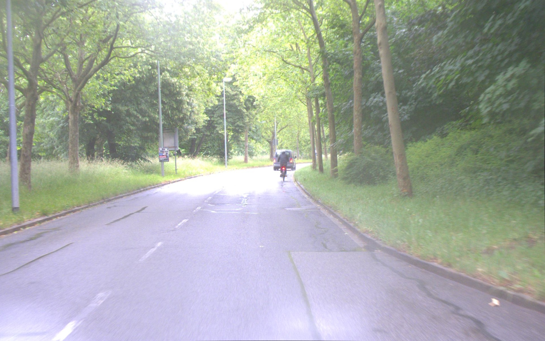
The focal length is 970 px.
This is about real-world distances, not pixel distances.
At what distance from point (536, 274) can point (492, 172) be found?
1277 cm

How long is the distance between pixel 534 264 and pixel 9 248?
10.2 metres

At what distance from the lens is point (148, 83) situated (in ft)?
210

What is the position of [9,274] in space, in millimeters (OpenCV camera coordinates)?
(-3565, 1460, 13267)

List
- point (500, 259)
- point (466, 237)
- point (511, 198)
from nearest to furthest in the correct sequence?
point (500, 259) < point (466, 237) < point (511, 198)

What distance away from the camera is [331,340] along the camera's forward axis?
8203 mm

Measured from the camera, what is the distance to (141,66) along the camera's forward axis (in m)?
53.7

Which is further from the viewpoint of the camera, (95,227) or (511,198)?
(95,227)

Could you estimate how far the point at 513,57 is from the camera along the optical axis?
19028 millimetres

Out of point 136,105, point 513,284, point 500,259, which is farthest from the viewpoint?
point 136,105

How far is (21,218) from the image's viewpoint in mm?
22805

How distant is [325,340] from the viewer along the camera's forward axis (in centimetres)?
816

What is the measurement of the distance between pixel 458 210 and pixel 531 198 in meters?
1.54

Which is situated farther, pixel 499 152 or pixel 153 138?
pixel 153 138

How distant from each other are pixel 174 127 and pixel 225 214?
4542 centimetres

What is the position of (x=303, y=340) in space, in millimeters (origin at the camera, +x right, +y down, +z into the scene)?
(277, 1467, 8319)

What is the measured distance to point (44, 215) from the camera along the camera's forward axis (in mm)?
24368

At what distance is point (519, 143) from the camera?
2394 cm

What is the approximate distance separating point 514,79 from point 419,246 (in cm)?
481

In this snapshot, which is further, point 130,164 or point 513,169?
point 130,164

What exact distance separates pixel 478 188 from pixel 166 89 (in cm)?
4592

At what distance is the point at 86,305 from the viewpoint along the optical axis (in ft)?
33.4

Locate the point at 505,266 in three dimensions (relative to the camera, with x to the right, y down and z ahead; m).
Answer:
(2.61, 1.10, 10.80)
